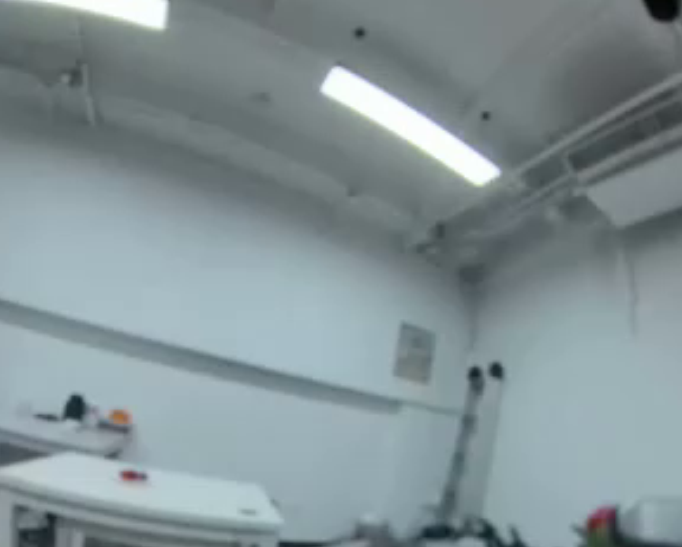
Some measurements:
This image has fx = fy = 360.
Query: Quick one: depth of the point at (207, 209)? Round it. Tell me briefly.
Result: 10 feet, roughly.
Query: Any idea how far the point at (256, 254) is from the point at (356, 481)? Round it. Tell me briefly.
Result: I'd say 7 feet.
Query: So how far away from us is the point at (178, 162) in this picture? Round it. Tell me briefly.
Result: It's roughly 10 feet from the lens.
